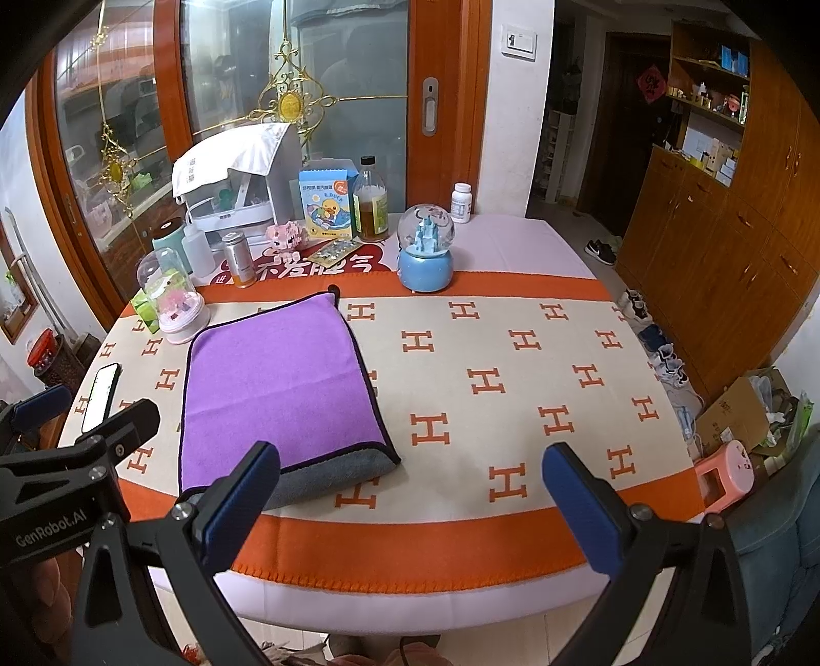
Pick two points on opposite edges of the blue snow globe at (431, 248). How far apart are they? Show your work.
True size: about 8.5 cm
Edges: (400, 248), (449, 248)
Size in pixels = 449 - 400 = 49 px
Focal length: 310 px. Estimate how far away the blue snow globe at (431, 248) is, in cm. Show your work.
Depth = focal length * true size / size in pixels = 310 * 8.5 / 49 = 53.8 cm
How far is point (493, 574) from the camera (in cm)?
26.4
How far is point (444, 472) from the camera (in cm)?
34.7
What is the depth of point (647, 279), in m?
1.65
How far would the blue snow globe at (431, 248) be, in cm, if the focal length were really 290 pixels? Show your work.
Depth = focal length * true size / size in pixels = 290 * 8.5 / 49 = 50.3 cm
